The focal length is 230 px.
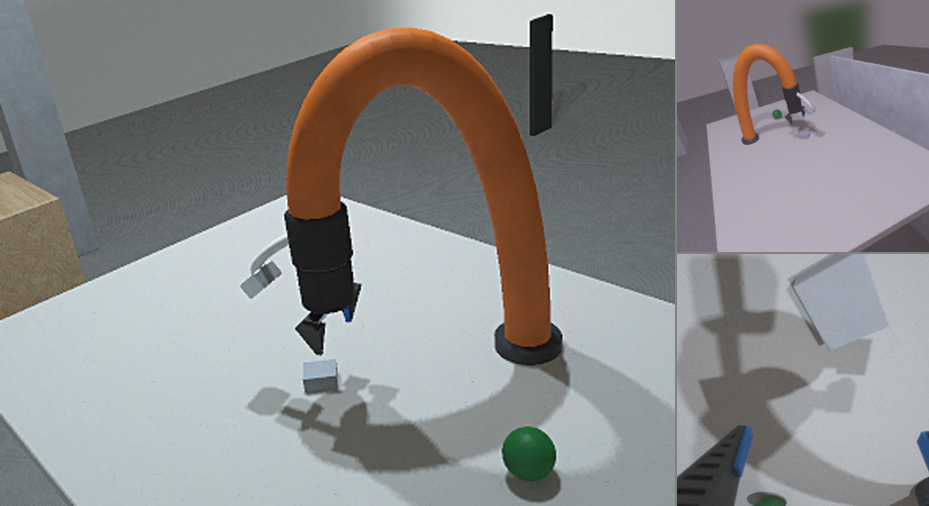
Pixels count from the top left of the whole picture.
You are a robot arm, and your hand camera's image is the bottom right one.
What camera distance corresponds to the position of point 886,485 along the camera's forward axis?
0.949 feet

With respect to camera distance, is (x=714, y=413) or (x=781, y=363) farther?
(x=714, y=413)

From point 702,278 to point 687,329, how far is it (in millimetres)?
41

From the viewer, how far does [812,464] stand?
0.886ft

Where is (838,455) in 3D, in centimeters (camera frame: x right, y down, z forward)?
(4.0, 8.5, 25.5)

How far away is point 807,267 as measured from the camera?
135 mm

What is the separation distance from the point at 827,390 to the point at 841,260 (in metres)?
0.107

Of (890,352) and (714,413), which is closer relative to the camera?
(890,352)

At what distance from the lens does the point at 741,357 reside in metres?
0.179

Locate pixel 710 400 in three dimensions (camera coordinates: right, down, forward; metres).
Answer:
(-0.085, 0.019, 0.213)

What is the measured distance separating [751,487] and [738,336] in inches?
9.21

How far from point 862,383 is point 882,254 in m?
0.094

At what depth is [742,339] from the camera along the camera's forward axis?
0.556 ft

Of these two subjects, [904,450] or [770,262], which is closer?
[770,262]

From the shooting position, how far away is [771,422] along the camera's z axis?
227 mm

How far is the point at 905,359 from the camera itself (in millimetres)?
169

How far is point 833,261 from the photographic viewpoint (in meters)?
0.119
